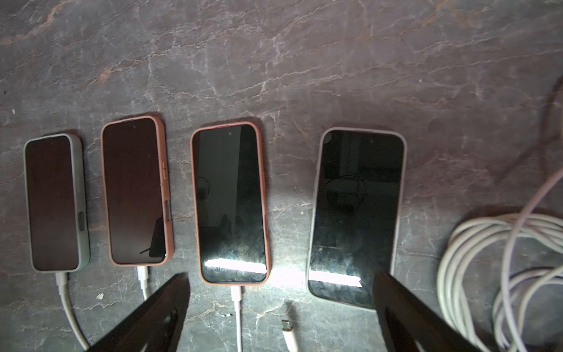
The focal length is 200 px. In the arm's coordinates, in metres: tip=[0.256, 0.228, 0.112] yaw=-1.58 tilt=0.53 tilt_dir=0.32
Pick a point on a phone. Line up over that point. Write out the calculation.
Phone: pixel (360, 166)
Going straight down, the gripper lands at: (298, 231)
Gap right in the picture ≈ 0.057 m
Gap up in the picture ≈ 0.060 m
Picture right, in the arm's axes = (cos(yaw), sin(yaw)) = (cos(-1.58), sin(-1.58)) = (-0.009, -1.000)
Picture up, in the arm's axes = (-sin(yaw), cos(yaw)) = (1.000, -0.009)
Move = gap right × picture right + gap up × picture up = 0.057 × (-0.009, -1.000) + 0.060 × (1.000, -0.009) = (0.059, -0.058) m
Goal = tip + move = (0.256, 0.228) + (0.059, -0.058) = (0.315, 0.170) m
Distance to move = √(0.059² + (-0.058)²) = 0.083 m
Lined up already (within 0.02 m)? 0.083 ≥ 0.02, so no
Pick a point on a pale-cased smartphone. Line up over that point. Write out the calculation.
Pale-cased smartphone: pixel (53, 169)
Going straight down, the gripper lands at: (298, 231)
Gap right in the picture ≈ -0.293 m
Gap up in the picture ≈ 0.058 m
Picture right, in the arm's axes = (cos(yaw), sin(yaw)) = (cos(-1.58), sin(-1.58)) = (-0.009, -1.000)
Picture up, in the arm's axes = (-sin(yaw), cos(yaw)) = (1.000, -0.009)
Move = gap right × picture right + gap up × picture up = -0.293 × (-0.009, -1.000) + 0.058 × (1.000, -0.009) = (0.061, 0.292) m
Goal = tip + move = (0.256, 0.228) + (0.061, 0.292) = (0.317, 0.520) m
Distance to move = √(0.061² + 0.292²) = 0.298 m
Lined up already (within 0.02 m)? 0.298 ≥ 0.02, so no
